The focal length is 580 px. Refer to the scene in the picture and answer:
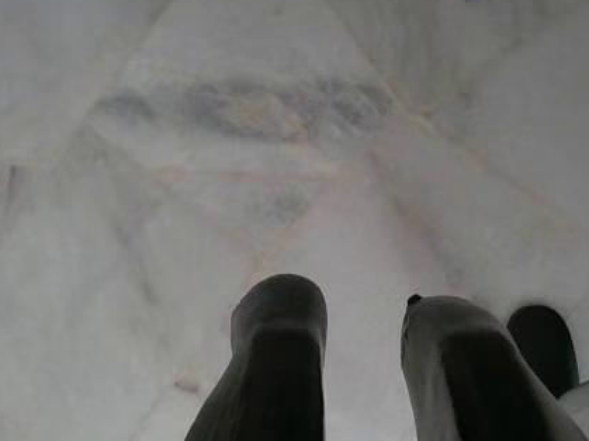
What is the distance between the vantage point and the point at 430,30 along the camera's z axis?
691mm

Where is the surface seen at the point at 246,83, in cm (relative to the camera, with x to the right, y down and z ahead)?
(-6.1, -17.5, 74.1)

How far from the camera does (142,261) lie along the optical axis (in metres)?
0.75

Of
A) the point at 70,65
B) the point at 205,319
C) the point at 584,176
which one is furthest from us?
the point at 70,65

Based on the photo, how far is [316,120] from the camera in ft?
2.33

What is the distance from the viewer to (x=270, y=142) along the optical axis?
724 mm

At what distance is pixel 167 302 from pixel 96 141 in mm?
246

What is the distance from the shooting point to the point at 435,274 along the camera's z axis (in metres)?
0.66

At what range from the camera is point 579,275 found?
625mm

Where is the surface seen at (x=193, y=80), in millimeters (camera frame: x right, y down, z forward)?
(-133, -183, 762)

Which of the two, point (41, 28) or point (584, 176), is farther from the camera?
point (41, 28)

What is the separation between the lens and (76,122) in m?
0.81

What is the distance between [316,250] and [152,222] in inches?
8.80

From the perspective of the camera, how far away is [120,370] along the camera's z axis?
74.4 centimetres

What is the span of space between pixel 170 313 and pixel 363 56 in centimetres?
40.4

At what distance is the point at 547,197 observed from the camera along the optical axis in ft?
2.10

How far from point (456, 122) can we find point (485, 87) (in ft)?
0.17

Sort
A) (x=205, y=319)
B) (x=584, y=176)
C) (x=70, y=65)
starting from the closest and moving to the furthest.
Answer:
(x=584, y=176) < (x=205, y=319) < (x=70, y=65)

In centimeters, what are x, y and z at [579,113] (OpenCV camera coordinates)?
(32.5, -12.2, 64.4)

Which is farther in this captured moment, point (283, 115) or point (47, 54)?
point (47, 54)

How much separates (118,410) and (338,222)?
37.7 centimetres

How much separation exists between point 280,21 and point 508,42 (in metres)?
0.28

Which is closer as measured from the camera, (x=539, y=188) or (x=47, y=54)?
(x=539, y=188)
